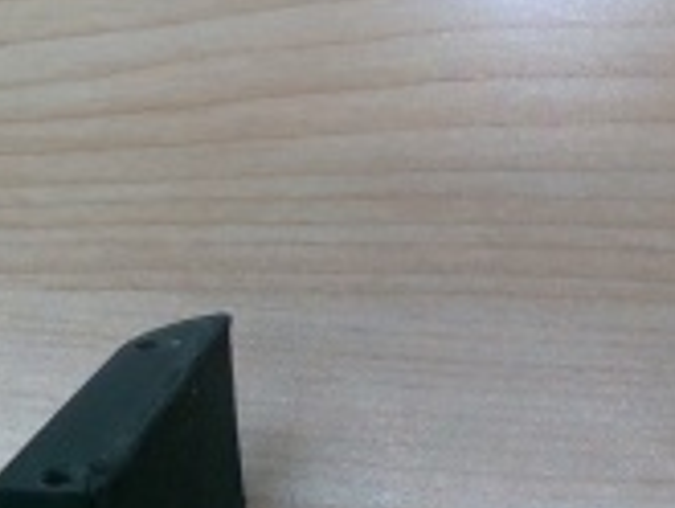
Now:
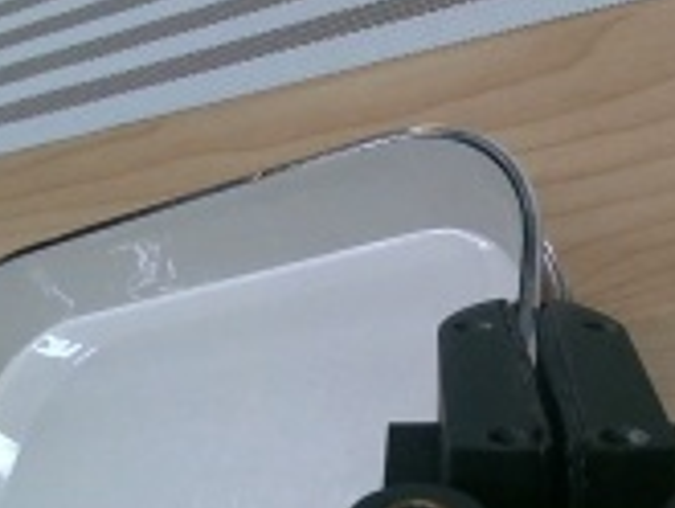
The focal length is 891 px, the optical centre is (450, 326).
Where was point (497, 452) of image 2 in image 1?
on the gripper
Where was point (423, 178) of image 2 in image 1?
out of view
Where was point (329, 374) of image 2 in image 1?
out of view
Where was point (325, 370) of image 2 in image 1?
out of view
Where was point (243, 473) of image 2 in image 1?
out of view
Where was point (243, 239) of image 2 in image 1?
out of view
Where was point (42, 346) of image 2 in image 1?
out of view
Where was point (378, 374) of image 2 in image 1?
out of view
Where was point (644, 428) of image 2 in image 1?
on the gripper
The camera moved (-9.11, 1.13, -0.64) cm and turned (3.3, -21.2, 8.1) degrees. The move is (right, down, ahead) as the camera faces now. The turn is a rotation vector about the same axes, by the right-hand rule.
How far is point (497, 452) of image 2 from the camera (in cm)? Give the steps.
Same point in image 1: it moves with the camera, so can't triangulate
Depth by eye ≈ 7.7 cm
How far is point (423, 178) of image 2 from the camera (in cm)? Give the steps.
Same point in image 1: out of view, so can't triangulate
Depth by eye ≈ 16.7 cm
